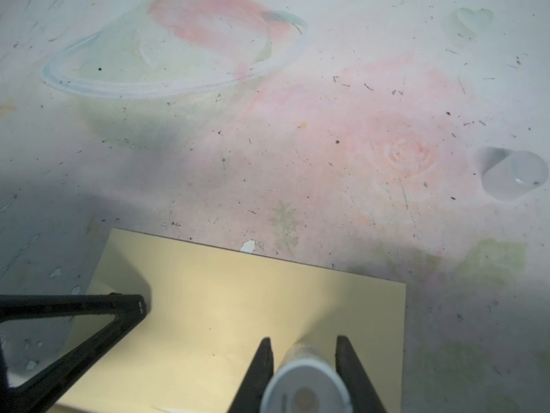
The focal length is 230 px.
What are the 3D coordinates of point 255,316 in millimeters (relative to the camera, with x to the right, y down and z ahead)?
(-12, 69, 156)

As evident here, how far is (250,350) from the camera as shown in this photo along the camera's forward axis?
0.150m

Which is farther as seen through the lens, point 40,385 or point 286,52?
point 286,52

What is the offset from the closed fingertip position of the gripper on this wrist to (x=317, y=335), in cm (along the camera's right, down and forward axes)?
(1.7, 2.4, 5.4)

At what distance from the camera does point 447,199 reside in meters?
0.158

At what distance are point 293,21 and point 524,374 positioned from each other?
32.6cm

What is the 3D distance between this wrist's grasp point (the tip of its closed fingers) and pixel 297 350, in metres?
0.021

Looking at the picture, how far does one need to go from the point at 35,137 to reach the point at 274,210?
238 millimetres

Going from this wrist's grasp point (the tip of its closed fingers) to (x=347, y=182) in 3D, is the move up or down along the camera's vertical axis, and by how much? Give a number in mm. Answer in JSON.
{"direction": "up", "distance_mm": 71}

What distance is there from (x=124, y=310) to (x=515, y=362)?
24.2cm

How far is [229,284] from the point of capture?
0.546 ft

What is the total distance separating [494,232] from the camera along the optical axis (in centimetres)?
14.5

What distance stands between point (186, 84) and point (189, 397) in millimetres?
241

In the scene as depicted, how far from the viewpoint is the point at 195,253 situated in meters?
0.179

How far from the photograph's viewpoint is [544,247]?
0.136 m

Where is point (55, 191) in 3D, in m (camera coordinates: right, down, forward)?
(-0.183, -0.011, 0.221)

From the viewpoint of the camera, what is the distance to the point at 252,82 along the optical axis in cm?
22.7

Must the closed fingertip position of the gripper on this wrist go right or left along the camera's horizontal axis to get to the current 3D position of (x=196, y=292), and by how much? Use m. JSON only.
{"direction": "left", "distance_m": 0.065}

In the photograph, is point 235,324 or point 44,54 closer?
point 235,324

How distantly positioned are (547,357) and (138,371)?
25.6 centimetres

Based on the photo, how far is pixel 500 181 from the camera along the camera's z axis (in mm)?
144

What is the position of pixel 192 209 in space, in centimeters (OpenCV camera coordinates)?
(-6.3, 0.3, 19.2)

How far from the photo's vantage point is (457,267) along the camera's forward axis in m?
0.142

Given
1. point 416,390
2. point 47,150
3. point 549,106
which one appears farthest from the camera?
point 47,150

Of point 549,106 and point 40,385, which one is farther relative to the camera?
point 549,106

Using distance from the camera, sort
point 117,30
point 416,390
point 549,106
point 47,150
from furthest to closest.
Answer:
point 117,30 → point 47,150 → point 549,106 → point 416,390

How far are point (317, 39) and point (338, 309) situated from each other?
9.20 inches
